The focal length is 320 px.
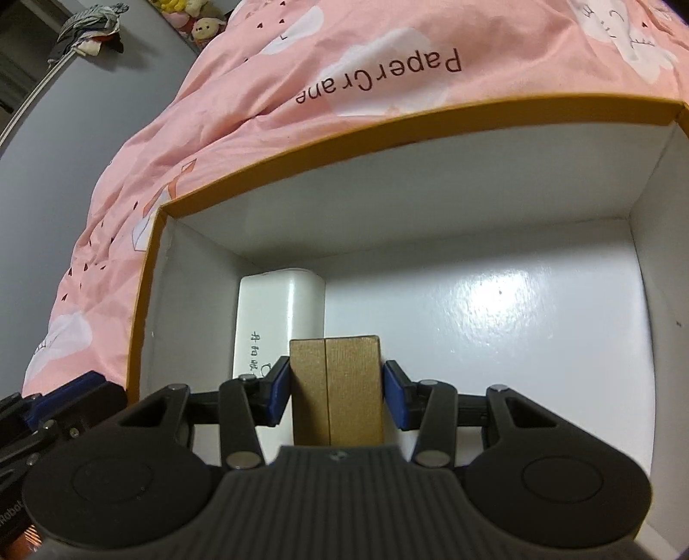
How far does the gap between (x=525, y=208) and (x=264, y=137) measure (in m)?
0.259

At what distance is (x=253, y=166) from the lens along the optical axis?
0.141 metres

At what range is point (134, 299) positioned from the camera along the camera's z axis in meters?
0.254

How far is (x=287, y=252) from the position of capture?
0.772 ft

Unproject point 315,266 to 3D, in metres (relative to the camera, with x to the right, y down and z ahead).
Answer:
(-0.017, -0.018, 0.243)

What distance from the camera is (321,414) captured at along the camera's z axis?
129mm

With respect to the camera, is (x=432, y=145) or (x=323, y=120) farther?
(x=323, y=120)

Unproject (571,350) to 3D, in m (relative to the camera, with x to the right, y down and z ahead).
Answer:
(0.140, 0.036, 0.155)

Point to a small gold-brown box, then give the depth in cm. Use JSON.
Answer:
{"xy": [335, 392], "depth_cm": 13.0}

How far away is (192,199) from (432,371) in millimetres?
175

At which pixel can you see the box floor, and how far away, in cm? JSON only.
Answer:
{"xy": [495, 344], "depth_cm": 17.7}

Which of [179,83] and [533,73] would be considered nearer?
[533,73]

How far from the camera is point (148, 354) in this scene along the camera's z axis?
0.514ft

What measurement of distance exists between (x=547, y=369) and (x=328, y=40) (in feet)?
1.218

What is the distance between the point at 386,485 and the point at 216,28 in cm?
201.2

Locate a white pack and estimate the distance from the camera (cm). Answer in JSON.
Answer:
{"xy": [280, 318], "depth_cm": 21.7}

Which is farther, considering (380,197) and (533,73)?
(533,73)

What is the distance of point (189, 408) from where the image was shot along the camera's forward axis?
0.080 metres

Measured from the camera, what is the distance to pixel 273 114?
1.035 ft

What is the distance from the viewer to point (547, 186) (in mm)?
140
